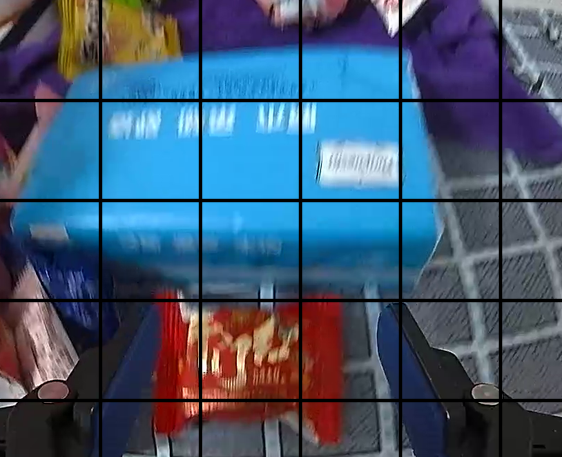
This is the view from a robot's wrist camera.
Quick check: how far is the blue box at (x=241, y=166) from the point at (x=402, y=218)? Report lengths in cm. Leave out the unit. 5.3
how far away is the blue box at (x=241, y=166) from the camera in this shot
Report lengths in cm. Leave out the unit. 13.7
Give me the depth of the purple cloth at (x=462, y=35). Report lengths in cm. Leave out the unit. 19.8
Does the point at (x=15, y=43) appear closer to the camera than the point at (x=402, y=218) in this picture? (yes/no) No.
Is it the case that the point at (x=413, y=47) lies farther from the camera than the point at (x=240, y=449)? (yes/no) Yes.
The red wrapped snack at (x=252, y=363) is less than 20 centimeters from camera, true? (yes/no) Yes.
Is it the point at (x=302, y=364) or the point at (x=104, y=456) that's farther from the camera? point at (x=302, y=364)
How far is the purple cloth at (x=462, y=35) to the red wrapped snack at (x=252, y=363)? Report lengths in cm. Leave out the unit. 19.3
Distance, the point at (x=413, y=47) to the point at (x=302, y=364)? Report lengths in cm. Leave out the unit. 18.9
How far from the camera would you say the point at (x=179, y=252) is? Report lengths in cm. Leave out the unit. 14.2
